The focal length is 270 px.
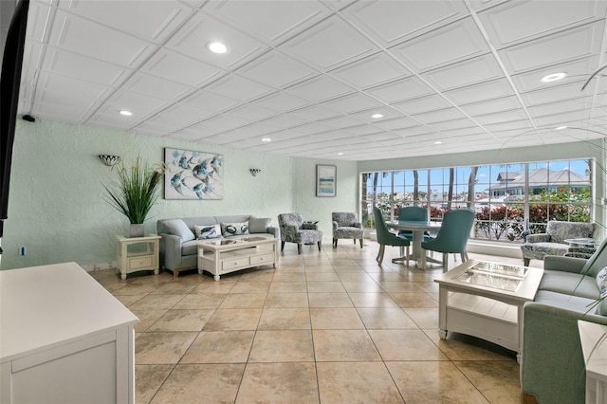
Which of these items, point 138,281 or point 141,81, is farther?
point 138,281

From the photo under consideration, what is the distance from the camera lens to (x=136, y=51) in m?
2.08

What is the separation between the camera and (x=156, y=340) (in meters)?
2.24

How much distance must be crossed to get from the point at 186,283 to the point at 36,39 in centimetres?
298

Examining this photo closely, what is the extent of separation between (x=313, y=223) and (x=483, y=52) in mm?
4737

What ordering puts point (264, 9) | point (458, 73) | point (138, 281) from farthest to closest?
point (138, 281), point (458, 73), point (264, 9)

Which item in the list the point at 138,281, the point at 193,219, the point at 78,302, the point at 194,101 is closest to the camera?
the point at 78,302

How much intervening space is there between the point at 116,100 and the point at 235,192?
3.22m

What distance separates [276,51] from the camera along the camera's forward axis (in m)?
2.05

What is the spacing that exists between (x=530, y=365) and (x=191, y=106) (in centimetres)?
384

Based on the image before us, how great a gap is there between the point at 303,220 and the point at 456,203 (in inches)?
155

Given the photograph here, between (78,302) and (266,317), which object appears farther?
(266,317)

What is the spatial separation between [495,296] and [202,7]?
2842 mm

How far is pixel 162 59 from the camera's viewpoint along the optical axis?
2191 mm

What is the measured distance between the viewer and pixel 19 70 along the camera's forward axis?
0.73 metres

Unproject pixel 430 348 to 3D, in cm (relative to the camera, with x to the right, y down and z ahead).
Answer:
(102, 118, 217)

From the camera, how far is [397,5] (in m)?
1.56

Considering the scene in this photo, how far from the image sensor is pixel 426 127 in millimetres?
4133

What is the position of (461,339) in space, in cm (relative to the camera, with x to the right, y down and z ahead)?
(138, 120, 235)

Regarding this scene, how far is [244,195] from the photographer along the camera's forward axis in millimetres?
6273

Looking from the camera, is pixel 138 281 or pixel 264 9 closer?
pixel 264 9

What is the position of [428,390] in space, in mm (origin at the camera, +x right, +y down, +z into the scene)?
(785, 1185, 1693)

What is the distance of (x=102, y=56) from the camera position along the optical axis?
214 centimetres
